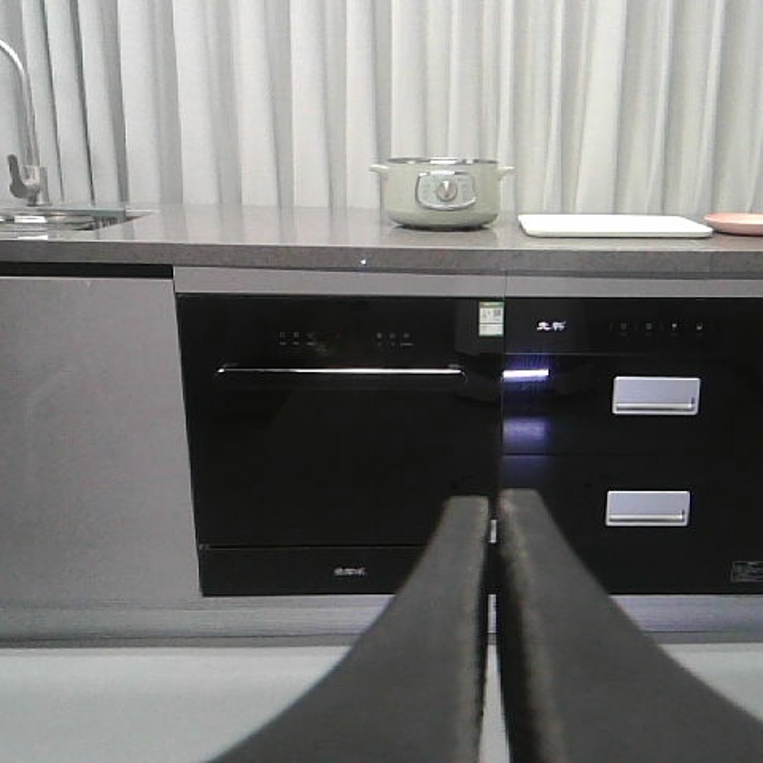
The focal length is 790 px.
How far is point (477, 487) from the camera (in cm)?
154.2
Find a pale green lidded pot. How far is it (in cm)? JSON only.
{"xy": [444, 194], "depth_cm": 155.2}
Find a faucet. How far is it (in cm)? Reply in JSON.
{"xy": [27, 124], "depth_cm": 187.4}
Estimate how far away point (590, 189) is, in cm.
200.6
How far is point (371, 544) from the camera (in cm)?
156.3
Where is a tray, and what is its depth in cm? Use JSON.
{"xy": [615, 228], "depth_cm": 164.5}
